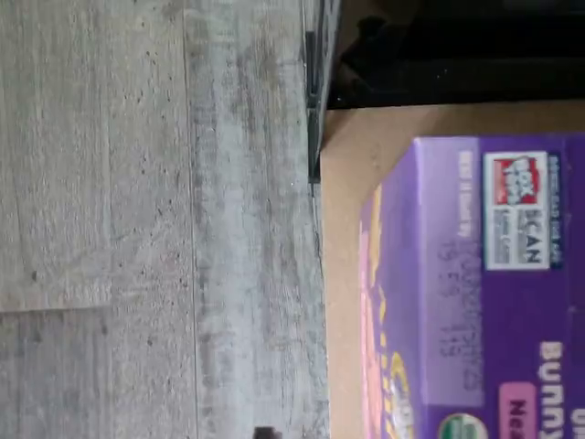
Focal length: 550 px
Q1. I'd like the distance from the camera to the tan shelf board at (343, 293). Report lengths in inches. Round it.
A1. 13 in or so.

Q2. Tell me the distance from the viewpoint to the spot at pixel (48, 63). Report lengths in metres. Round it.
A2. 0.40 m.

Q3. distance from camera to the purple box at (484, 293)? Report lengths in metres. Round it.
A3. Looks like 0.12 m.

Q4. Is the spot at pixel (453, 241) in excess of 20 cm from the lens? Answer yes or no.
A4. No

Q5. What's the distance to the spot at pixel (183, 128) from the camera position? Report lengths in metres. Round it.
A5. Around 0.40 m.

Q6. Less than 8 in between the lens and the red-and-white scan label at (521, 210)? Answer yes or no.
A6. Yes

